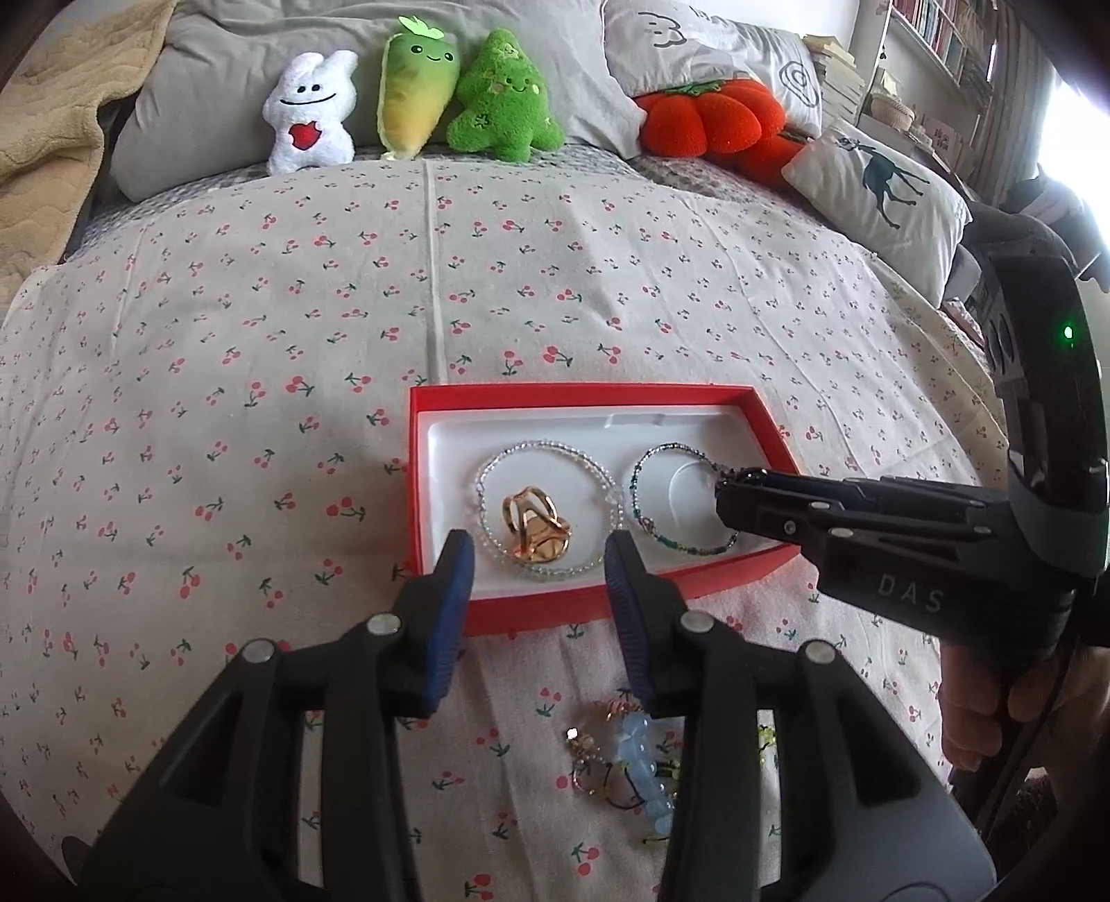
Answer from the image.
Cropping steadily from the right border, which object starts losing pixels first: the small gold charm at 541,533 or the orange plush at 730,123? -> the orange plush
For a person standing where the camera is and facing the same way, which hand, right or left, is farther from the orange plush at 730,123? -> left
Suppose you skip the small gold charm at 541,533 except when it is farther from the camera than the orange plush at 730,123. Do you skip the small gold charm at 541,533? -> yes
